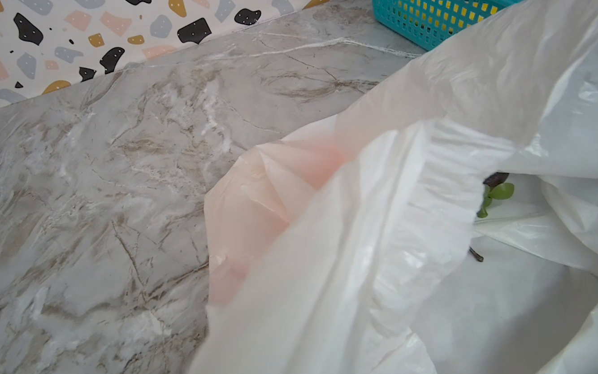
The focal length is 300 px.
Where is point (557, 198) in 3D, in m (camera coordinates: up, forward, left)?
(-0.008, 0.264, -0.197)

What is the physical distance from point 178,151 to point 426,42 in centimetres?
35.9

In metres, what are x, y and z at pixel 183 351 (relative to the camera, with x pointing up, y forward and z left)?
(-0.130, 0.242, 0.099)

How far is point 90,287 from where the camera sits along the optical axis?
0.890 feet

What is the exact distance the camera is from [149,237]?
0.301 meters

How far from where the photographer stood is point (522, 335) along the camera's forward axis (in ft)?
0.811

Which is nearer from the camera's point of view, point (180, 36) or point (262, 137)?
point (262, 137)

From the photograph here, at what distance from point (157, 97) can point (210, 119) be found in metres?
0.104

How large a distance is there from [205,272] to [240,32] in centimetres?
40.3

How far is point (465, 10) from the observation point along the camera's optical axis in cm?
36.3

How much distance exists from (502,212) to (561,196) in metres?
0.048

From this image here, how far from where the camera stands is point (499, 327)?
25.1 cm

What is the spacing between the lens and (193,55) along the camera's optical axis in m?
0.484

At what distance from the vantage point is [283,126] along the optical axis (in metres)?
0.382

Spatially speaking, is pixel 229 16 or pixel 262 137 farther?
pixel 229 16

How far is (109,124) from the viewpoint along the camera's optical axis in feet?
1.308

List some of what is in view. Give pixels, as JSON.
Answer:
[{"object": "green sprig", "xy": [497, 193]}]

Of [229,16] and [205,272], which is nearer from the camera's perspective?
[205,272]
